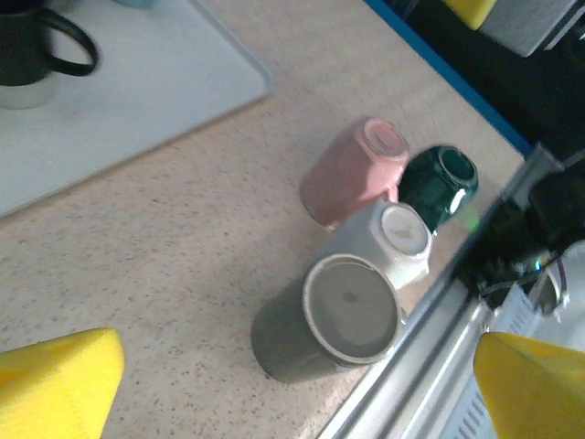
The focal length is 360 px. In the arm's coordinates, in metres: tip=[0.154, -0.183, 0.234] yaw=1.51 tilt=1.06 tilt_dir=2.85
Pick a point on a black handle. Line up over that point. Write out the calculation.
Black handle: at (49, 18)
Spot straight below the gripper: (186, 402)
Error right in the picture ≈ -0.161 m
Error up in the picture ≈ 0.258 m
Picture right, in the arm's axes = (cos(yaw), sin(yaw)) = (cos(1.51), sin(1.51)) = (0.061, 0.998)
Picture up, in the arm's axes = (-sin(yaw), cos(yaw)) = (-0.998, 0.061)
Move = error right × picture right + error up × picture up = -0.161 × (0.061, 0.998) + 0.258 × (-0.998, 0.061) = (-0.267, -0.145) m
Target = tip + move = (0.154, -0.183) + (-0.267, -0.145) = (-0.113, -0.328) m
Distance to move = √((-0.267)² + (-0.145)²) = 0.304 m
Already lined up (within 0.02 m)? 0.304 ≥ 0.02, so no
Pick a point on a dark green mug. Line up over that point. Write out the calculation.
Dark green mug: at (440, 183)
Spot straight below the gripper: (186, 402)
Error right in the picture ≈ 0.197 m
Error up in the picture ≈ 0.191 m
Picture right, in the arm's axes = (cos(yaw), sin(yaw)) = (cos(1.51), sin(1.51)) = (0.061, 0.998)
Picture up, in the arm's axes = (-sin(yaw), cos(yaw)) = (-0.998, 0.061)
Move = error right × picture right + error up × picture up = 0.197 × (0.061, 0.998) + 0.191 × (-0.998, 0.061) = (-0.179, 0.208) m
Target = tip + move = (0.154, -0.183) + (-0.179, 0.208) = (-0.025, 0.025) m
Distance to move = √((-0.179)² + 0.208²) = 0.274 m
Already lined up (within 0.02 m)? 0.274 ≥ 0.02, so no
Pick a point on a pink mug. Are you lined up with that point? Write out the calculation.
Pink mug: at (360, 168)
Spot straight below the gripper: (186, 402)
Error right in the picture ≈ 0.114 m
Error up in the picture ≈ 0.191 m
Picture right, in the arm's axes = (cos(yaw), sin(yaw)) = (cos(1.51), sin(1.51)) = (0.061, 0.998)
Picture up, in the arm's axes = (-sin(yaw), cos(yaw)) = (-0.998, 0.061)
Move = error right × picture right + error up × picture up = 0.114 × (0.061, 0.998) + 0.191 × (-0.998, 0.061) = (-0.184, 0.125) m
Target = tip + move = (0.154, -0.183) + (-0.184, 0.125) = (-0.030, -0.058) m
Distance to move = √((-0.184)² + 0.125²) = 0.222 m
Lined up (within 0.02 m)? 0.222 ≥ 0.02, so no
